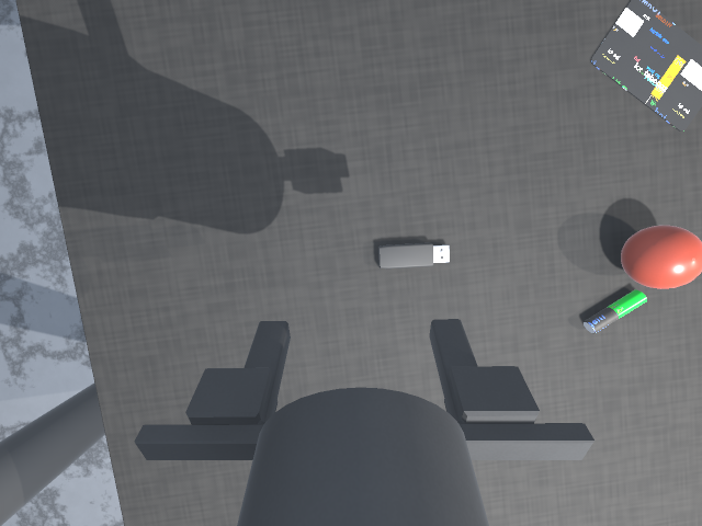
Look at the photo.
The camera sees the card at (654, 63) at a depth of 24.0 cm.
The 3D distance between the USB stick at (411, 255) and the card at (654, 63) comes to 21.6 cm.
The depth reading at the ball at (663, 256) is 21.5 cm.
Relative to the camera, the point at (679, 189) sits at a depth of 25.0 cm.
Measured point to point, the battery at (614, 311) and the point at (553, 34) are 19.9 cm apart.
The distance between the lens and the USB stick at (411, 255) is 23.8 cm.
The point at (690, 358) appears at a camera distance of 26.2 cm.
